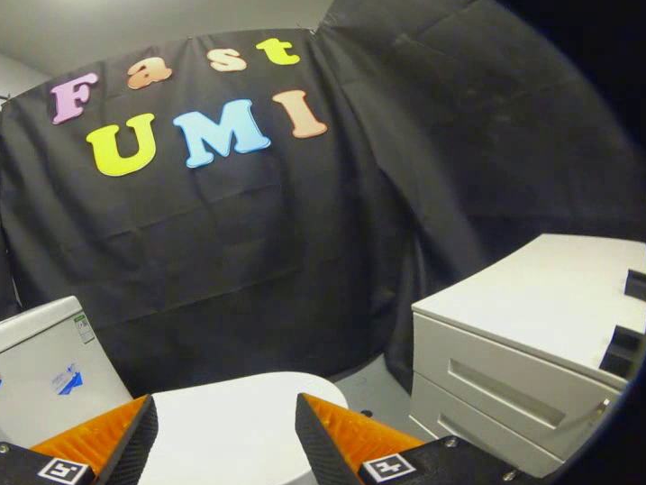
Prompt: please estimate depth for the spot at pixel (140, 295)
(Unit: millimetres)
Response: 978

Prompt: From where this photo was taken, how far away is the spot at pixel (319, 262)? (Unit: millimetres)
Response: 1213

Prompt: distance camera the spot at pixel (260, 189)
(Unit: millimetres)
Response: 1150

Prompt: How far from the camera would you say the spot at pixel (361, 96) is? (Unit: millimetres)
Response: 1106

Prompt: Estimate depth: the spot at pixel (368, 200). (Unit: millimetres)
Response: 1219

